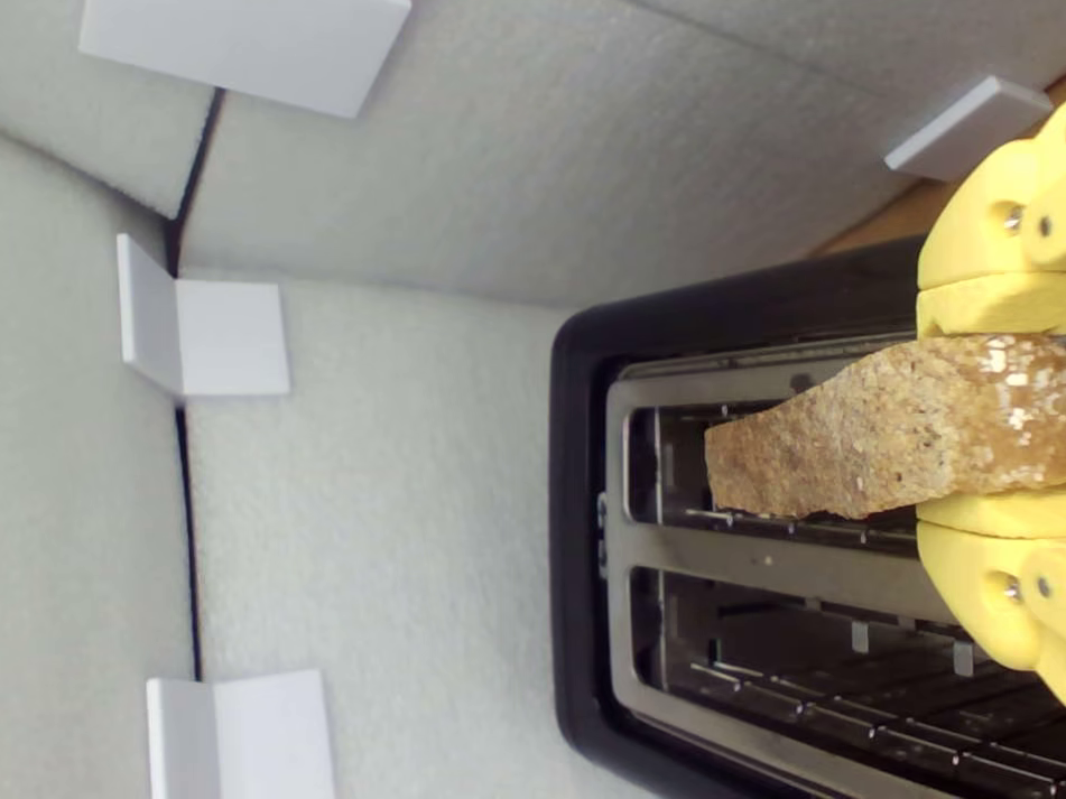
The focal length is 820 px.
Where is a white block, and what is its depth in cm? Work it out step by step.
Position in the image: (286, 46)
Edge pixels: (94, 54), (386, 54)
Size in pixels = 386 - 94 = 292 px
Real size ≈ 12.7 cm
Depth = focal length * real size / size in pixels = 820 * 12.7 / 292 = 35.7 cm
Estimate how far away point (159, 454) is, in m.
0.450
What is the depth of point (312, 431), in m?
0.516
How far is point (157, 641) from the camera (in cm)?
39.6
